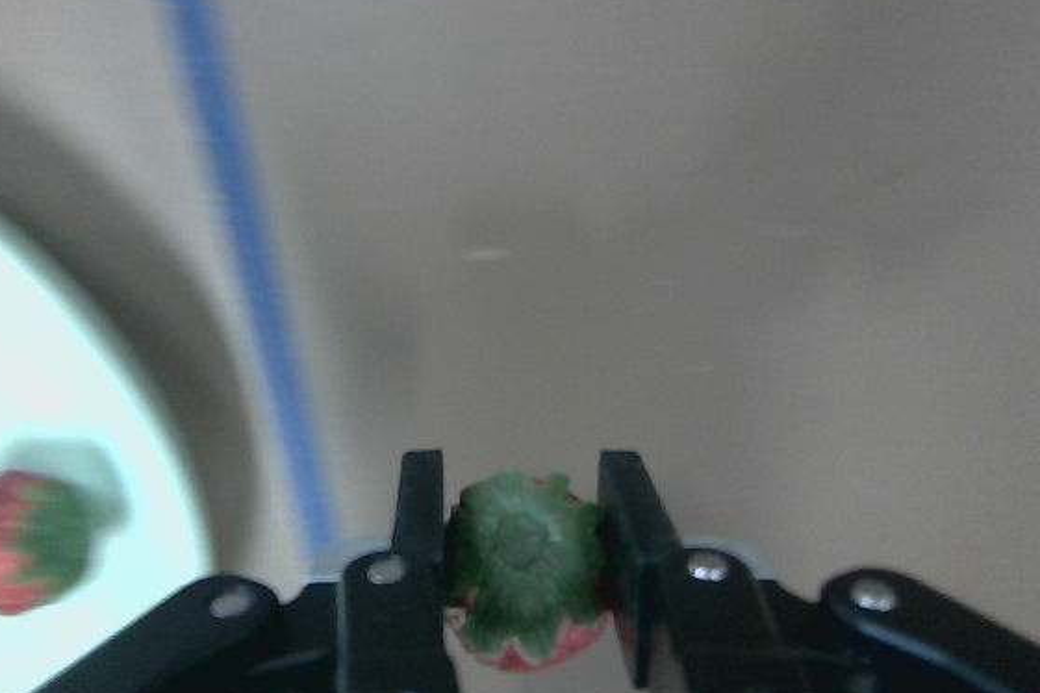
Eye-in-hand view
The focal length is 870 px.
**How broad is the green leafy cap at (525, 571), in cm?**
2.3

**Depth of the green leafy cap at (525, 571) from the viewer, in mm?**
130

